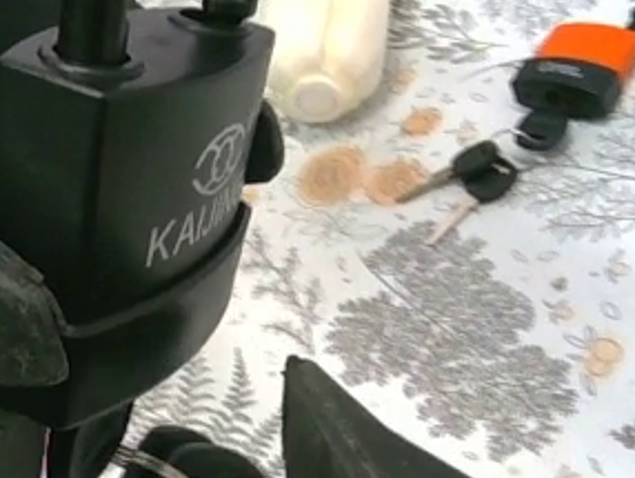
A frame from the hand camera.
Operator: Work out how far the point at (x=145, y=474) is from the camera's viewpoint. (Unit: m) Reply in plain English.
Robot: The point at (x=145, y=474) has a depth from the camera of 0.166 metres.
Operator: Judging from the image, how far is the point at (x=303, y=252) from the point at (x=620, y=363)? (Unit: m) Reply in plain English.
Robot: Measured point to point, the point at (x=303, y=252) and the point at (x=620, y=363) are 0.168 metres apart.
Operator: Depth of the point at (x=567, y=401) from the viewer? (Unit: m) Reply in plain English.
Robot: The range from the camera to the point at (x=567, y=401) is 0.362 metres.
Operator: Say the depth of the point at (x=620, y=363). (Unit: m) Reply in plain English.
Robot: The point at (x=620, y=363) has a depth from the camera of 0.362 metres.
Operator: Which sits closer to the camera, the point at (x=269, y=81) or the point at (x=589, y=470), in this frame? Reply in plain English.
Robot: In this photo, of the point at (x=269, y=81) and the point at (x=589, y=470), the one closer to the camera is the point at (x=589, y=470).
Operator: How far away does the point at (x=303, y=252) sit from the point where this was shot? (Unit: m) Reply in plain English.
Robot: Measured from the camera, the point at (x=303, y=252) is 0.466 metres away.
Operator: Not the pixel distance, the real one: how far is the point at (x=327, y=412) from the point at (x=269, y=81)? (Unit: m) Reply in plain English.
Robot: A straight line from the point at (x=327, y=412) to the point at (x=269, y=81) would be 0.373 metres long.
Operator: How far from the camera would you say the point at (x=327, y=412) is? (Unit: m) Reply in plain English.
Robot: From where the picture was taken, the point at (x=327, y=412) is about 0.115 metres away.
